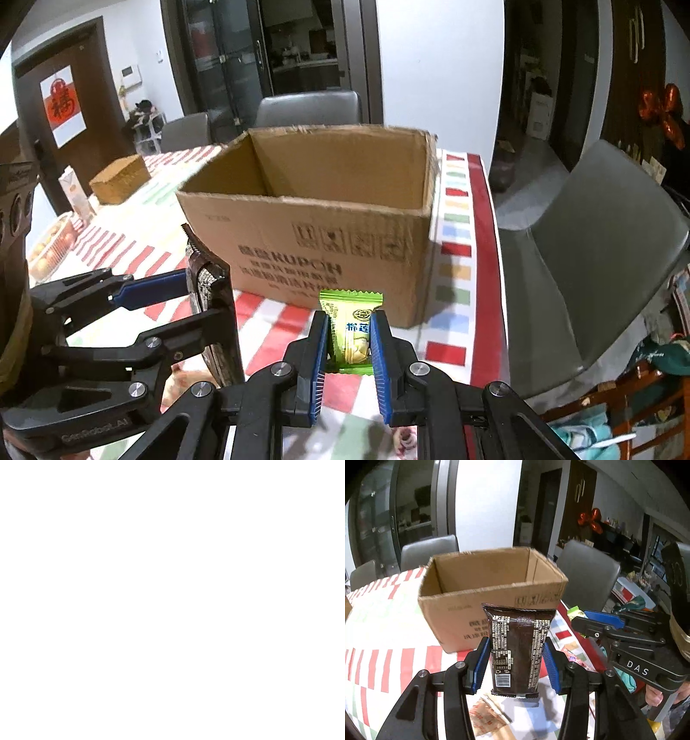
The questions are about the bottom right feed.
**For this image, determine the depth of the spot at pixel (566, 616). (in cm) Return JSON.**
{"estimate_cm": 36.0}

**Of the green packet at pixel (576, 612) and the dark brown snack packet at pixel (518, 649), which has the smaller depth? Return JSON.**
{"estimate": "dark brown snack packet"}

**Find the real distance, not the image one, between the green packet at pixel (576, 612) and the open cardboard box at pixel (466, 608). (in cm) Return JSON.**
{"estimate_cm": 14.8}

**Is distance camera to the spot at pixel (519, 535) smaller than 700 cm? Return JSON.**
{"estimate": true}

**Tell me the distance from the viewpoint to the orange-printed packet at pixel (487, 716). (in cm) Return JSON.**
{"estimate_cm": 14.8}

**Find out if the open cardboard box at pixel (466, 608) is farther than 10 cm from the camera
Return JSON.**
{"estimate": true}

